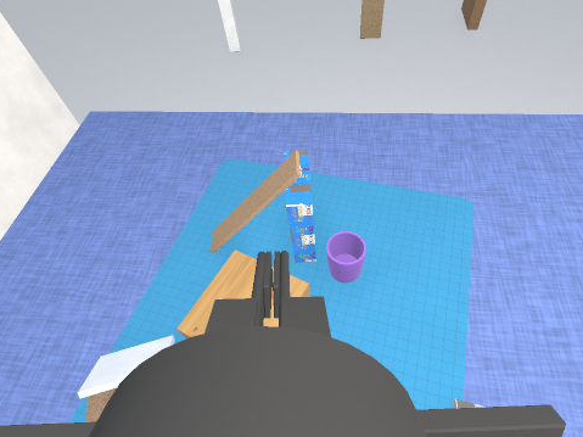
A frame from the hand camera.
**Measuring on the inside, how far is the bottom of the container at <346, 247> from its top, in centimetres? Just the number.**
4.9

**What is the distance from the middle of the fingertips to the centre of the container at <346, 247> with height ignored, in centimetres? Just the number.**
18.4

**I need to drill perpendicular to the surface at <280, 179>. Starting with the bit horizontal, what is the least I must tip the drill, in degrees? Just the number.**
44

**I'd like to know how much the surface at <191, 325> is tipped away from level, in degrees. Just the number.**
2

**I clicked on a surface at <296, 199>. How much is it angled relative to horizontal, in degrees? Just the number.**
1

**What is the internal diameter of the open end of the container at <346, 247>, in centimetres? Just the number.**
4.6

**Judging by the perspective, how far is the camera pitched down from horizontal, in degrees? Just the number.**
52

